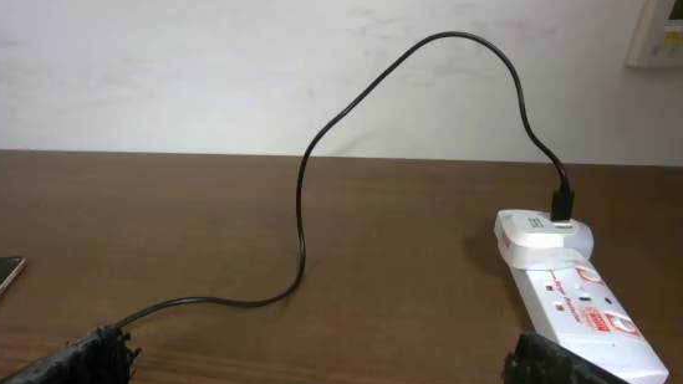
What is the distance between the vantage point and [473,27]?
0.535 metres

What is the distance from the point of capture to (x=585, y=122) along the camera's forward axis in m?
0.580

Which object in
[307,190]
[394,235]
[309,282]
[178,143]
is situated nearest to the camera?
[309,282]

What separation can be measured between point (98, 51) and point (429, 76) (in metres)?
0.479

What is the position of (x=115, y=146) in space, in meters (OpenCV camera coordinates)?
(-0.371, -0.075, 0.644)

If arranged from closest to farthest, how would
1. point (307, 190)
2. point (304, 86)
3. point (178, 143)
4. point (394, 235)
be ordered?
point (394, 235) → point (307, 190) → point (304, 86) → point (178, 143)

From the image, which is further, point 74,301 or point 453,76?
point 453,76

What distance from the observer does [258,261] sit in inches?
15.64

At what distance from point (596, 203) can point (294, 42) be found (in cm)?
43.8

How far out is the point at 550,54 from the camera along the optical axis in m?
0.543

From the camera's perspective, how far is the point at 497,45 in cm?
54.4

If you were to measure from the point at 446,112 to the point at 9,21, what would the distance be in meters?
0.645

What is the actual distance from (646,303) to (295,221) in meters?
0.337

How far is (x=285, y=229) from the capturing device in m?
0.449

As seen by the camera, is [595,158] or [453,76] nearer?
[453,76]

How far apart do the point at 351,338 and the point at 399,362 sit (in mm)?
41

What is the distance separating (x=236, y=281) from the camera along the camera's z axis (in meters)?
0.370

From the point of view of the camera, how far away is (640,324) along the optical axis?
32.8cm

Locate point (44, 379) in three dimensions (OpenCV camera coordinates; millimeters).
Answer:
(-51, 32, 65)

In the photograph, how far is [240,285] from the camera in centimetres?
36.5

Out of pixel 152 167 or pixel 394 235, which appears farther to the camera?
pixel 152 167

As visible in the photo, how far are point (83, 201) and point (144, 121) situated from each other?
0.573 feet

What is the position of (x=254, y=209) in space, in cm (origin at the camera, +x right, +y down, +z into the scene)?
(-10.6, 2.1, 48.7)
